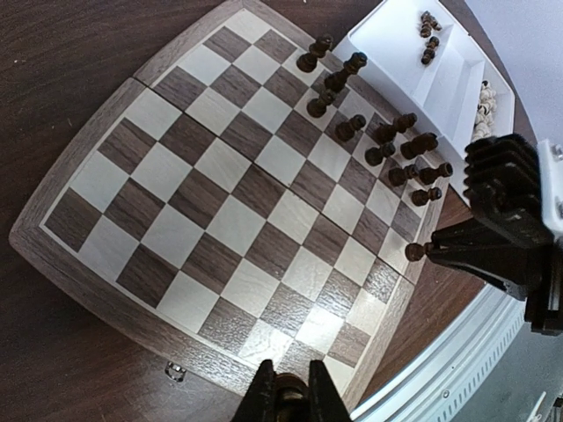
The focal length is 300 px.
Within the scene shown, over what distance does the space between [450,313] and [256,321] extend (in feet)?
0.783

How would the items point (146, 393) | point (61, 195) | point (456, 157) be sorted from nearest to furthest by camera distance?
point (61, 195) → point (146, 393) → point (456, 157)

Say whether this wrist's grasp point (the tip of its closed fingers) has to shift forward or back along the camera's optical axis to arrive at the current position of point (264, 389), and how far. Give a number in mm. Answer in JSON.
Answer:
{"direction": "back", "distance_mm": 20}

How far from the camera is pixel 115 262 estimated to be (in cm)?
16.1

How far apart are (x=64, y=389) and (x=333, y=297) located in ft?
0.715

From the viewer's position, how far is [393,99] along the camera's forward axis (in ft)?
0.875

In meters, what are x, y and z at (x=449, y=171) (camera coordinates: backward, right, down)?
(-0.246, 0.148, -0.045)

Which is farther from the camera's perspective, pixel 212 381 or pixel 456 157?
pixel 456 157

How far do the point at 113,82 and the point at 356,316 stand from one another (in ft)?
0.889

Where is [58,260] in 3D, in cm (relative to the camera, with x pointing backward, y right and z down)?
(-14.5, -14.5, 2.5)

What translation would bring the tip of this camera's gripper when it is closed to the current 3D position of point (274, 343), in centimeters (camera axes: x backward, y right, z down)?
(-9.9, -1.2, 3.2)

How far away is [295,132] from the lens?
220 millimetres

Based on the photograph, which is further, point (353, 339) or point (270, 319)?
point (353, 339)

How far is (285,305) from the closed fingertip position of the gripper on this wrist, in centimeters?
10.6

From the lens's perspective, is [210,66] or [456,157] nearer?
[210,66]

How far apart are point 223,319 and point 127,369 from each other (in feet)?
0.279

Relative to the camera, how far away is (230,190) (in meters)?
0.195

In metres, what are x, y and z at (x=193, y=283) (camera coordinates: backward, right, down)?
(-0.178, -0.061, 0.040)

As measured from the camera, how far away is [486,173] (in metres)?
0.089

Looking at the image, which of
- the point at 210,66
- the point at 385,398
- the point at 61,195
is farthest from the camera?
the point at 385,398

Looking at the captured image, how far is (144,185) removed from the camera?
6.83 inches

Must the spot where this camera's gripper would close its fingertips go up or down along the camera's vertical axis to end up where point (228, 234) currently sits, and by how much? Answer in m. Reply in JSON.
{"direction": "up", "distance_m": 0.044}

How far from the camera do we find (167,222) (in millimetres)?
177

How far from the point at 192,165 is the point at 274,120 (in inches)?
2.79

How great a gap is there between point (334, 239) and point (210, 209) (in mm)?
93

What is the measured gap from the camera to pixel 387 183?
24.9 centimetres

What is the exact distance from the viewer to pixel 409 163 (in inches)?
10.42
